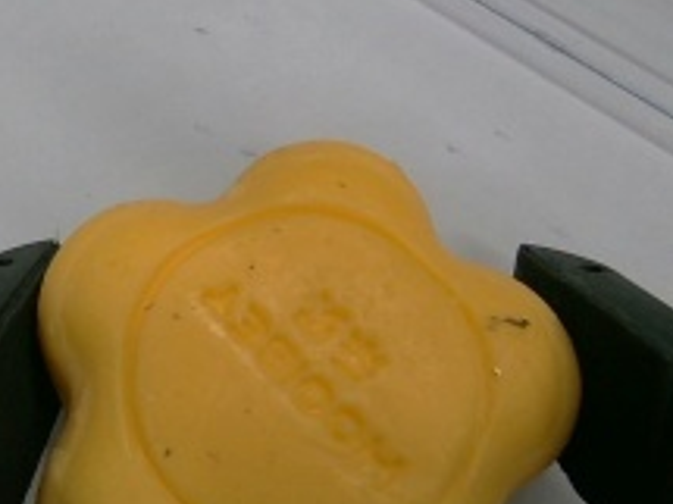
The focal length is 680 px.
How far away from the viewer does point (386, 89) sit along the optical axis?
13.4 cm

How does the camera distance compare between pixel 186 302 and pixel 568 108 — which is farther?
pixel 568 108

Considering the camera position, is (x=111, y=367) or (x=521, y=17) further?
(x=521, y=17)

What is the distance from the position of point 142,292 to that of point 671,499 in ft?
0.186

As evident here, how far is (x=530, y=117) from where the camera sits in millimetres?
137

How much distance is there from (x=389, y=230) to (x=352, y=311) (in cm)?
1.0

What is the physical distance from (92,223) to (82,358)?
0.015 meters

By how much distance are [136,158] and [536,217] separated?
7.2 cm

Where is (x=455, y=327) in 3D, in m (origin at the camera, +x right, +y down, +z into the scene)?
(0.011, 0.007, 0.068)

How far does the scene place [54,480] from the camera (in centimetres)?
5.9

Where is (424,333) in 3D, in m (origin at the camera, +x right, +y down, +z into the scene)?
(0.008, 0.008, 0.067)

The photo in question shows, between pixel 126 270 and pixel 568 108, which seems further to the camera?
pixel 568 108

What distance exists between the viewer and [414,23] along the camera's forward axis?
142 millimetres

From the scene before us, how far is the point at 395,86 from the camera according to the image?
0.134 m

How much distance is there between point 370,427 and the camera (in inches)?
2.45

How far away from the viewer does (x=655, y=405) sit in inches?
2.94

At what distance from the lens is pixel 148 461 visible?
0.058 meters
